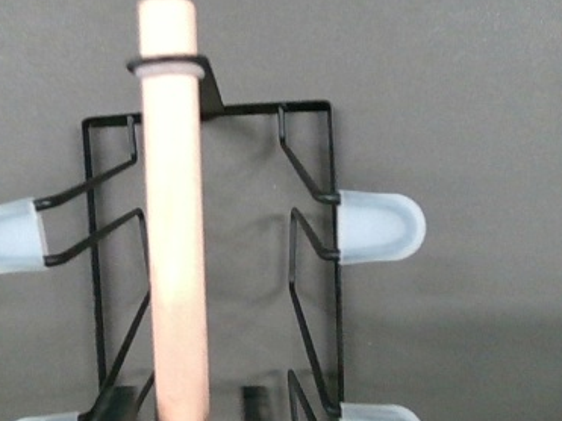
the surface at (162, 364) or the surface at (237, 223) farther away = The surface at (237, 223).
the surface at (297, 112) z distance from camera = 32 cm.
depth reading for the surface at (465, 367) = 33 cm.
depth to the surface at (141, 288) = 32 cm.
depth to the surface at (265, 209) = 32 cm.
